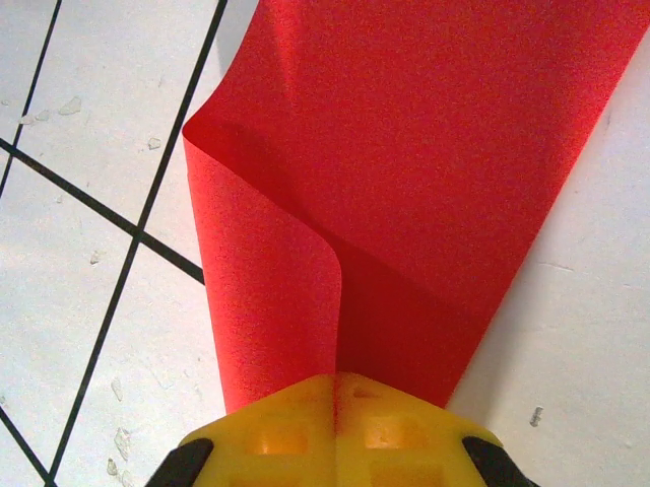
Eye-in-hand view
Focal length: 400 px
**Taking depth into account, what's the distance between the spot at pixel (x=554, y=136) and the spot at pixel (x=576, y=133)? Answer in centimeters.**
0.4 cm

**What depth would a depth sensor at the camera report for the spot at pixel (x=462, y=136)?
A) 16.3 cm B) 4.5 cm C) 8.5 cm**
C

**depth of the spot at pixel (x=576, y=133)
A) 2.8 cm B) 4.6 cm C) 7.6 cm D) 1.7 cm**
C

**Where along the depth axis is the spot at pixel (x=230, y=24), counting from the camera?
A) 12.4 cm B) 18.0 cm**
A

